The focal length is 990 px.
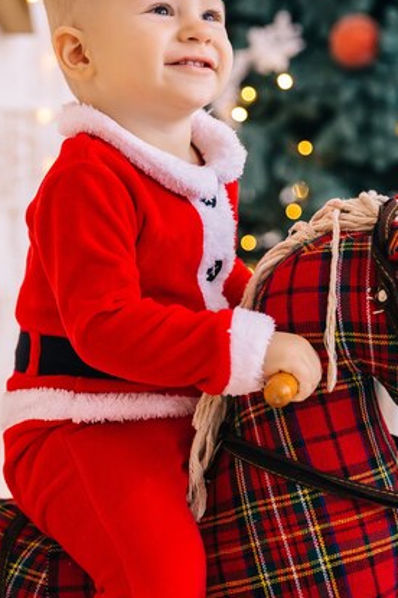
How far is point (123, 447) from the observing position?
3.49ft

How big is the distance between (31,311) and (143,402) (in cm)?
17

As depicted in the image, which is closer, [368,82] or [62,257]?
[62,257]

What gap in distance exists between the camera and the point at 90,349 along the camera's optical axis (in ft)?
3.28

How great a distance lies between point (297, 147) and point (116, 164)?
5.64 feet

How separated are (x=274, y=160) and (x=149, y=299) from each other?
5.76 feet

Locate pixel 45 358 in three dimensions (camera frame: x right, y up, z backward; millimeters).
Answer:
(-173, -67, -1126)

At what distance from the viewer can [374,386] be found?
1.05 meters

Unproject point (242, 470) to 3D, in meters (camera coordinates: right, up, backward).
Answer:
(0.05, -0.18, -1.05)

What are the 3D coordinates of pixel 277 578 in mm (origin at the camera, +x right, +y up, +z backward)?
(81, -286, -1026)

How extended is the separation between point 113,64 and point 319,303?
1.10ft

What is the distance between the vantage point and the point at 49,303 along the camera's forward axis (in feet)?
3.67

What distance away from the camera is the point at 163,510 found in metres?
1.03

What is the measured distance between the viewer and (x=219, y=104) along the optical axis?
303 centimetres

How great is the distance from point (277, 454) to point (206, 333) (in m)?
0.15

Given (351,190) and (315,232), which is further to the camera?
(351,190)

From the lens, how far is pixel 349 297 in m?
0.99

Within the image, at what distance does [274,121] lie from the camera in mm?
2711

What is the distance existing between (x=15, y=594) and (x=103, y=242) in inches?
16.5

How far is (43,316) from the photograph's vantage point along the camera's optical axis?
1122mm

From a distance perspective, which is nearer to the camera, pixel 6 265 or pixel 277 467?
pixel 277 467
